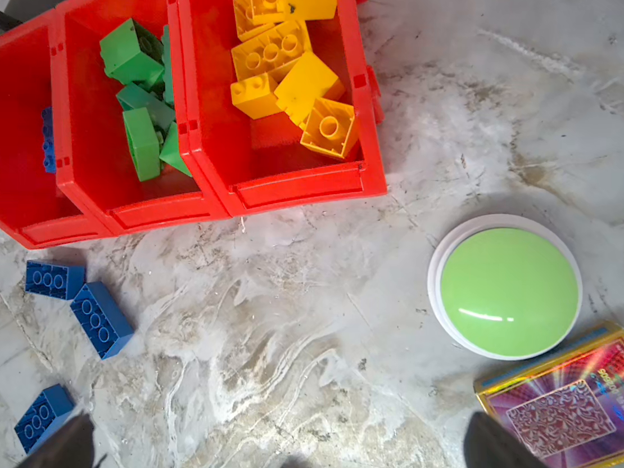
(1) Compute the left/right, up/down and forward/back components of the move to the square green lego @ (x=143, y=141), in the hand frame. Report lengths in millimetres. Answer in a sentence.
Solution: Move 106 millimetres left, 4 millimetres up and 236 millimetres forward.
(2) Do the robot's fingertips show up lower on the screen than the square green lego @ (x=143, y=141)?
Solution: Yes.
